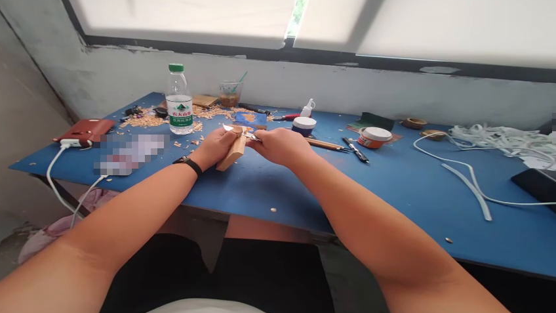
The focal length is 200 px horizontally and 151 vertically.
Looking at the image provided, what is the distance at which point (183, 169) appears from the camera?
33.3 centimetres

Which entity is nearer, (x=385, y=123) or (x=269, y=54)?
(x=269, y=54)

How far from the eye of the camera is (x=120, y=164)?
1.280 ft

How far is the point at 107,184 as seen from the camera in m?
0.337

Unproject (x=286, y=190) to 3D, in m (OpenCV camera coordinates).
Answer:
(0.013, 0.090, 0.421)

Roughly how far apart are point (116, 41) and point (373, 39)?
35.74 inches

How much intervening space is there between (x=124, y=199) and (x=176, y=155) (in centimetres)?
21.0

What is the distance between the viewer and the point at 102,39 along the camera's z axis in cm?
64.8

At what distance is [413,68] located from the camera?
75.7 centimetres

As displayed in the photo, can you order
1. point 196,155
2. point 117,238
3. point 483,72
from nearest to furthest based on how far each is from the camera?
point 117,238 → point 196,155 → point 483,72

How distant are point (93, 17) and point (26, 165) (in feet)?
2.441

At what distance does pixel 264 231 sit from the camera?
0.471 meters

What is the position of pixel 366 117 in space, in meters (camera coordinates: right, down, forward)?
(0.296, -0.181, 0.806)

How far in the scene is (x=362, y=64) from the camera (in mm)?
732

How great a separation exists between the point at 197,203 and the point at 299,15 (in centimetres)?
75.4

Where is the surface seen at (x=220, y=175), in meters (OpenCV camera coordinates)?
(-0.121, 0.055, 0.414)

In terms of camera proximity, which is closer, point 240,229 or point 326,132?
point 240,229

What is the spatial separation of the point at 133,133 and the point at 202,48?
475 millimetres

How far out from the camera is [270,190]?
16.16 inches

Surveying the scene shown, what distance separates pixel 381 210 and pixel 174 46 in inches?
34.55

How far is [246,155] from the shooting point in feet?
1.590

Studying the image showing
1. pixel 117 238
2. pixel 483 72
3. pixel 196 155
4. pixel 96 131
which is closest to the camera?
pixel 117 238

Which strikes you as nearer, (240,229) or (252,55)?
(240,229)
